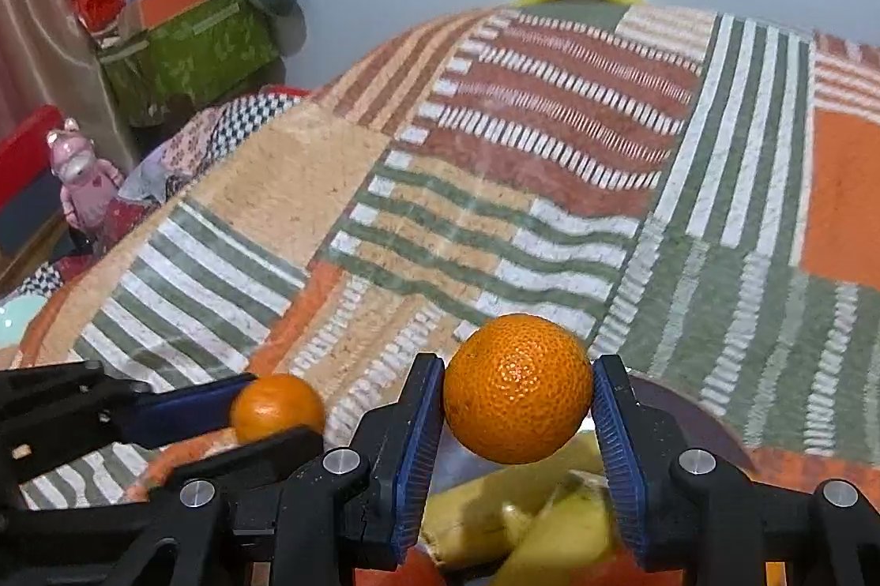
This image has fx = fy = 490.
Looking at this photo, what's the depth of the stickered orange at 520,378? Tell me briefly.
=> Somewhere near 105 mm.
How broad is the stickered orange at 520,378? Tell me briefly.
=> About 34 mm, judging by the image.
